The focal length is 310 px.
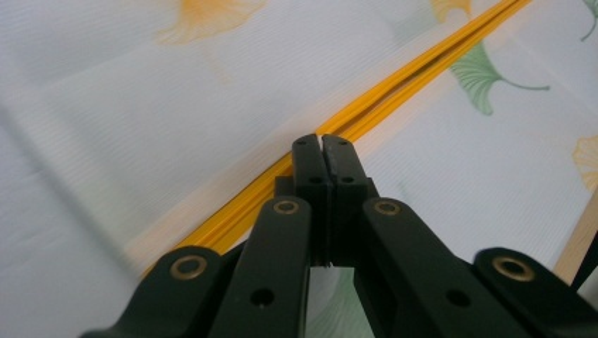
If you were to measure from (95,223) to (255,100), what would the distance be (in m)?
0.07

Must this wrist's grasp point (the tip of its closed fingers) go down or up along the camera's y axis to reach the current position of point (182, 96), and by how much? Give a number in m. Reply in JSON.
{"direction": "up", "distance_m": 0.022}

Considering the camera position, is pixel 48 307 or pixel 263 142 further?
pixel 263 142

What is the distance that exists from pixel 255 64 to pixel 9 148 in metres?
0.08

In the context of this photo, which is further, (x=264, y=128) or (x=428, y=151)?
(x=428, y=151)

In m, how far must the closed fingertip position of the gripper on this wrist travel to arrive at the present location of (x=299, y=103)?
0.03

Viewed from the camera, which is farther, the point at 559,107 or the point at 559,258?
the point at 559,107

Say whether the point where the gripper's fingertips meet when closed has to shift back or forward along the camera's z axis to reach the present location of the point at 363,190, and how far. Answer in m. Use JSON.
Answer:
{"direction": "back", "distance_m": 0.031}

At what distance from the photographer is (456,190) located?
13.6cm

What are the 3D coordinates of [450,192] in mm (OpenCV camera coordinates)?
(67, 10, 135)

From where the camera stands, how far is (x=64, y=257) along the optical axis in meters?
0.09

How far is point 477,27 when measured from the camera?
0.18 meters

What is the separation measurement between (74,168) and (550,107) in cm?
23.0

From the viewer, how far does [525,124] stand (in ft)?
0.54

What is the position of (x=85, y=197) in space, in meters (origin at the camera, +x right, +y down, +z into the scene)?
(-0.064, 0.009, 0.091)

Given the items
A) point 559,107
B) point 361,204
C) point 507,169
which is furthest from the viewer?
point 559,107

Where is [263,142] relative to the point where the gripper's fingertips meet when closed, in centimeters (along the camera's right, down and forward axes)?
(-1.8, -0.5, 0.6)

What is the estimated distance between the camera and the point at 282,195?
3.32 inches

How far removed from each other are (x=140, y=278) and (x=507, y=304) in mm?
89

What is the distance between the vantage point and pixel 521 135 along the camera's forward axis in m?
0.16

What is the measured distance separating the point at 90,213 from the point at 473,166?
154 mm

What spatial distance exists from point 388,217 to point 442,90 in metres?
0.11

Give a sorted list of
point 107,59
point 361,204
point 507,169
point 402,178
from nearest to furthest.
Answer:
point 361,204 → point 107,59 → point 402,178 → point 507,169

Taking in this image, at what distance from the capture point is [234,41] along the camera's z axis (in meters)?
0.12

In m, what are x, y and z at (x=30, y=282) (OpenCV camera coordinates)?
(-0.072, 0.030, 0.081)

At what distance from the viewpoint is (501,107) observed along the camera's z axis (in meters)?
0.16

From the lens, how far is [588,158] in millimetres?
171
